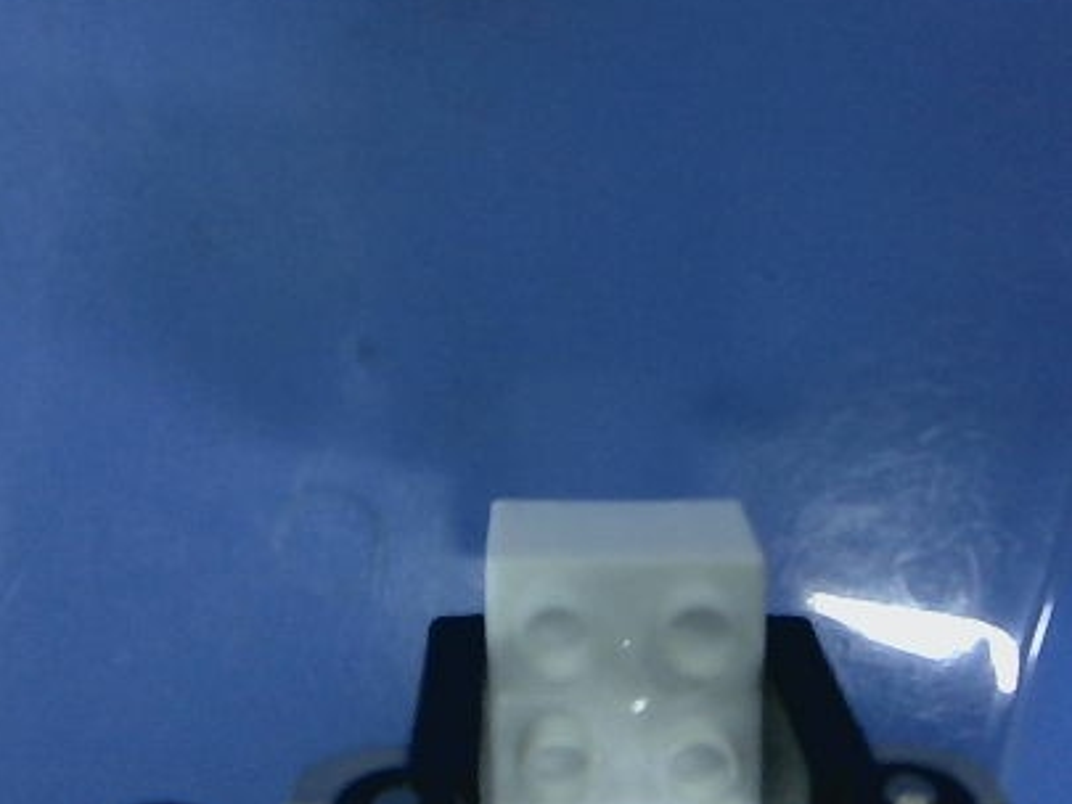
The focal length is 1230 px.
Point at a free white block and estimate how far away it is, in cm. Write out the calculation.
Location: (625, 604)
Opposite edges: (488, 657), (760, 657)
Apparent size = 760 − 488 = 272 px
Real size ≈ 3.1 cm
Distance = focal length × real size ÷ apparent size = 1230 × 3.1 ÷ 272 = 14.0 cm
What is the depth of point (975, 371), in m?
0.18
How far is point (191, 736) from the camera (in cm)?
19.8
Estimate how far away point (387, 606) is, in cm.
19.3
